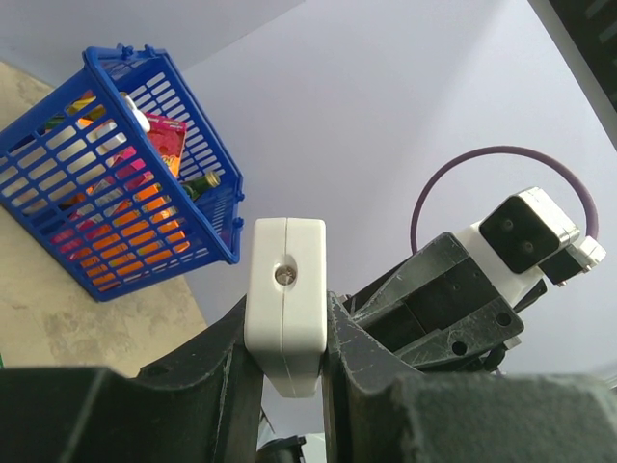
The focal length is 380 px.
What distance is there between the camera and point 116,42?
0.692 metres

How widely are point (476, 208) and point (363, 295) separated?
62.4cm

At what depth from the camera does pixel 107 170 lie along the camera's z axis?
42.4 cm

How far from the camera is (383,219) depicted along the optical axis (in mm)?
807

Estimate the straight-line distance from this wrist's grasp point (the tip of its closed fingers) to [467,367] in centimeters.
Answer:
13.4

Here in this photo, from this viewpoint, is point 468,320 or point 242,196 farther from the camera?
point 242,196

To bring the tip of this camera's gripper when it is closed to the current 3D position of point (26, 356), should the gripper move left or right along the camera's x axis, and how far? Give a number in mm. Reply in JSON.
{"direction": "left", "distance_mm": 288}

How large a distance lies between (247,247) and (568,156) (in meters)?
0.704

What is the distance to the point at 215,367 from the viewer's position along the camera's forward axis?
0.073 metres

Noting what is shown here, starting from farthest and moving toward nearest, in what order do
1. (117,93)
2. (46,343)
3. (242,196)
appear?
(242,196) → (46,343) → (117,93)

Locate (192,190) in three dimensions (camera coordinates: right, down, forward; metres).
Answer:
(-0.217, -0.078, 0.666)

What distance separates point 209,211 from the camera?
67.8 cm

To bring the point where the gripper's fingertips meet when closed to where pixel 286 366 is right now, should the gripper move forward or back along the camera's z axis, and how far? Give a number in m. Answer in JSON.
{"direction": "back", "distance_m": 0.044}

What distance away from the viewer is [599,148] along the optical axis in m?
0.763

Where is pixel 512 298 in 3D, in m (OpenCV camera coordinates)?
(0.126, 0.041, 0.237)

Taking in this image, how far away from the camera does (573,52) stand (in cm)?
205.3

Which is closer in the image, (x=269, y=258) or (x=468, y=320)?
(x=269, y=258)

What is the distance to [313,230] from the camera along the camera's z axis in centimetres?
9.9

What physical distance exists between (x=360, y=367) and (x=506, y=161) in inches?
32.67

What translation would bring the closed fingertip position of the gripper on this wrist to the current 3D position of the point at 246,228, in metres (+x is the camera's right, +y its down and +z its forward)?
(-0.144, -0.039, 0.690)

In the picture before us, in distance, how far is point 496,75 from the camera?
79.0 centimetres

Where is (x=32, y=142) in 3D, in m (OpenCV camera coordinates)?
(-0.317, -0.104, 0.417)

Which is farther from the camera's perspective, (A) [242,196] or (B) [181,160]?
(B) [181,160]

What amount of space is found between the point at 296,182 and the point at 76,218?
18.11 inches

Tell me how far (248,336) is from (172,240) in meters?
0.431

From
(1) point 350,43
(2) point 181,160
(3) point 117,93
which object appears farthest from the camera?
(1) point 350,43

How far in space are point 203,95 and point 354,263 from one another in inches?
20.19
